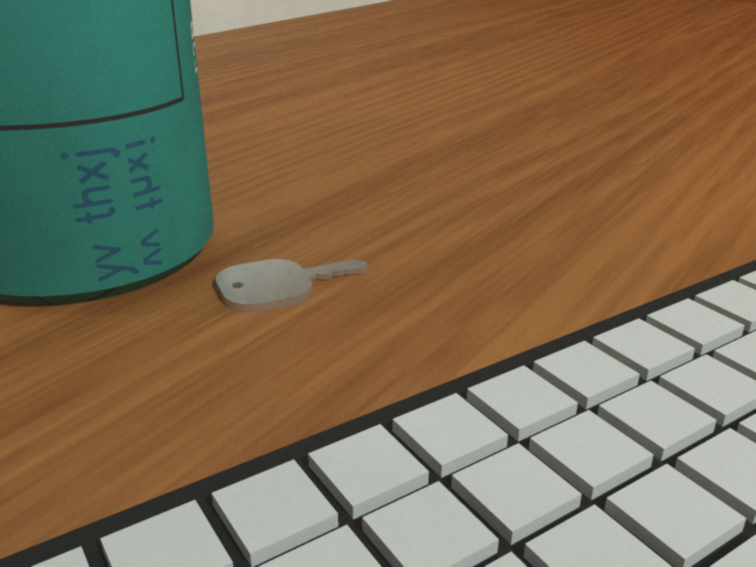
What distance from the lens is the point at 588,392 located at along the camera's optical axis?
15.7cm

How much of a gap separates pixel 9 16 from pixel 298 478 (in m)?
0.132

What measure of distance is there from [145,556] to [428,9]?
0.743 meters

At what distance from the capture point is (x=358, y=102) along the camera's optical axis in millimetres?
435

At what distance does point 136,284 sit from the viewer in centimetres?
22.6

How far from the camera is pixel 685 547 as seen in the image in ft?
0.393

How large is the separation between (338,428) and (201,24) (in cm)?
78.5

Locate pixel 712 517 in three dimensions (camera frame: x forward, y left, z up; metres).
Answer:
(0.126, -0.056, -0.039)

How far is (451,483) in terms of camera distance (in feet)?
0.444

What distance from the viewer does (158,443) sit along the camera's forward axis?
167 mm

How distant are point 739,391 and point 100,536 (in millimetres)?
128

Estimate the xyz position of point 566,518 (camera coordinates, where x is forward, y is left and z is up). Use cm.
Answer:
(12.9, -3.3, -4.1)

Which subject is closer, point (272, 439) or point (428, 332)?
point (272, 439)

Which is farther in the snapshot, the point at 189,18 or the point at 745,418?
the point at 189,18

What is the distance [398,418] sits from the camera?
14.9cm

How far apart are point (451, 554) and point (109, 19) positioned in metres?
0.154

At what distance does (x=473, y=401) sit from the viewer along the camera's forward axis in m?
0.157

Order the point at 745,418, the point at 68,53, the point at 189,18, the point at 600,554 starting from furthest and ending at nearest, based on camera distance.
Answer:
the point at 189,18
the point at 68,53
the point at 745,418
the point at 600,554

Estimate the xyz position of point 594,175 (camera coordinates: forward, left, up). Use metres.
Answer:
(0.327, -0.094, 0.047)

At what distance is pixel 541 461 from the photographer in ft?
0.467

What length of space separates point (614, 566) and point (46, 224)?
167 mm

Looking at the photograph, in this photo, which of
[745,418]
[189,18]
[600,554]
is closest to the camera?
[600,554]

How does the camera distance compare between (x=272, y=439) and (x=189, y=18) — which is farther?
(x=189, y=18)
